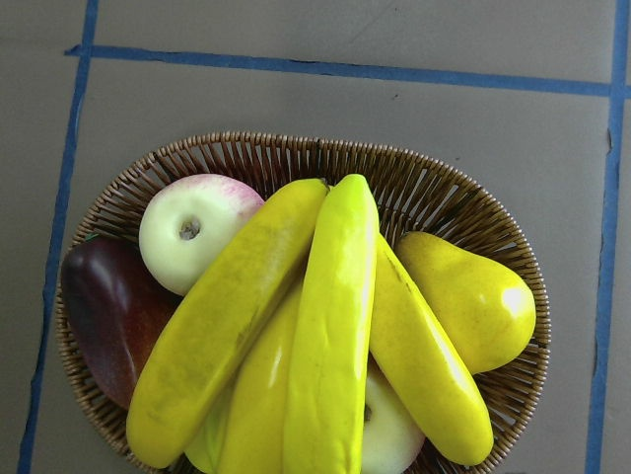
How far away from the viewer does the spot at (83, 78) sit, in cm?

35 cm.

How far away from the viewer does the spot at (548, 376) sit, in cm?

32 cm.

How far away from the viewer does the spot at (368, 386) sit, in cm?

25 cm.

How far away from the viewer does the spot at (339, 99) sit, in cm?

34 cm.

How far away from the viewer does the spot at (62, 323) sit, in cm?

30 cm.

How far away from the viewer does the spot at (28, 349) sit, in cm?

34 cm.

